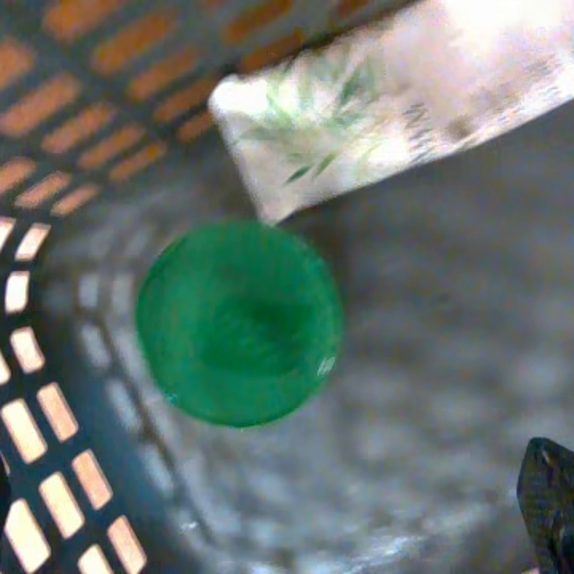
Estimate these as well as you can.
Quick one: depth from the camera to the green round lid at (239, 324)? 6.3 in.
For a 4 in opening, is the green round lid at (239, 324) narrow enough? Yes.
